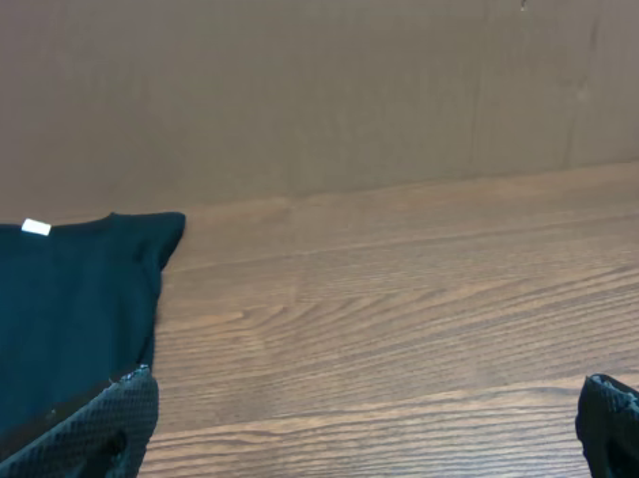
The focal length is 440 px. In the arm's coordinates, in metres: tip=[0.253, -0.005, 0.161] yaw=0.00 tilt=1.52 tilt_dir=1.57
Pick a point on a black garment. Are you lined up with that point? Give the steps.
Black garment: at (48, 299)
Where the gripper would land, going straight down: below the picture
Error right in the picture: about -0.293 m
Error up in the picture: about 0.244 m
Picture right, in the arm's axes = (cos(yaw), sin(yaw)) = (cos(0.00), sin(0.00)) = (1.000, 0.000)
Picture up, in the arm's axes = (-sin(yaw), cos(yaw)) = (0.000, 1.000)
Move = error right * picture right + error up * picture up = -0.293 * (1.000, 0.000) + 0.244 * (0.000, 1.000) = (-0.293, 0.244) m
Goal = tip + move = (0.253, -0.005) + (-0.293, 0.244) = (-0.040, 0.239) m
Distance to move = sqrt((-0.293)^2 + 0.244^2) = 0.381 m
Lined up (within 0.02 m)? 0.381 >= 0.02, so no
